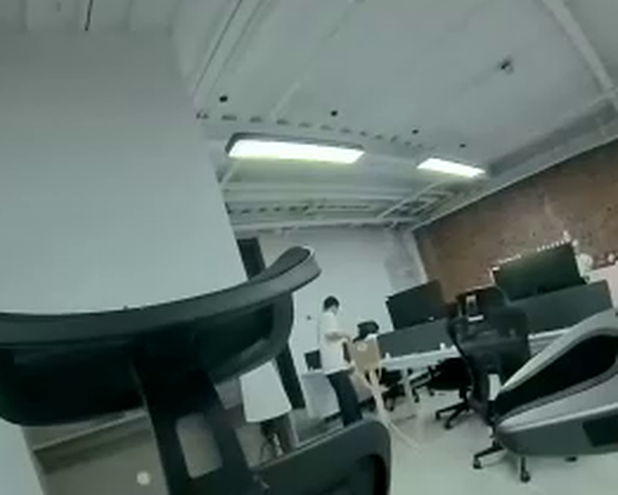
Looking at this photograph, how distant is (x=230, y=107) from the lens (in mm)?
2734

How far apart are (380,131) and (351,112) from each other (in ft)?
1.89

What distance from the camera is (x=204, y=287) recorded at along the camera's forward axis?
1353 millimetres

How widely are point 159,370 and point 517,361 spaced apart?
86.66 inches

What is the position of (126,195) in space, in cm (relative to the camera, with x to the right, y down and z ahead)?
(-68.7, -23.7, 133.5)

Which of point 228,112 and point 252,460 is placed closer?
point 252,460

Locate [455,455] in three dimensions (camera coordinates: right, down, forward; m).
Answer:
(1.174, 1.457, 2.326)

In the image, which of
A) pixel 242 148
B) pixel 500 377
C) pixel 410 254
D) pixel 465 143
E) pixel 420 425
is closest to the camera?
pixel 500 377

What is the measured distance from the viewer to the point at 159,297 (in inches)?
48.54

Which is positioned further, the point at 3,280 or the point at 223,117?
the point at 223,117

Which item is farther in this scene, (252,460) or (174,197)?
(174,197)

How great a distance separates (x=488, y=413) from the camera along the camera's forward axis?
6.573 feet

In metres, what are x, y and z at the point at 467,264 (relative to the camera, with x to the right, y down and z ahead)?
(2.573, 0.165, 5.906)

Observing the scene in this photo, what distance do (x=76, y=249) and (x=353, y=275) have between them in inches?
173.48

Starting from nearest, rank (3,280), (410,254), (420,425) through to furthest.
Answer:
1. (3,280)
2. (420,425)
3. (410,254)

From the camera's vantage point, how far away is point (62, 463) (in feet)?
2.54

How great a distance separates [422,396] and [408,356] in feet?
4.68

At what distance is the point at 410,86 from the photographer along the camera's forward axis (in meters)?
3.21

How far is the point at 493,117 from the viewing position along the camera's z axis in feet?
13.30

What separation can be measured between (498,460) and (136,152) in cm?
277.8

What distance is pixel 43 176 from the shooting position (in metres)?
1.18

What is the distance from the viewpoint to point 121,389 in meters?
0.27

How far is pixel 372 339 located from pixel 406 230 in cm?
295.3
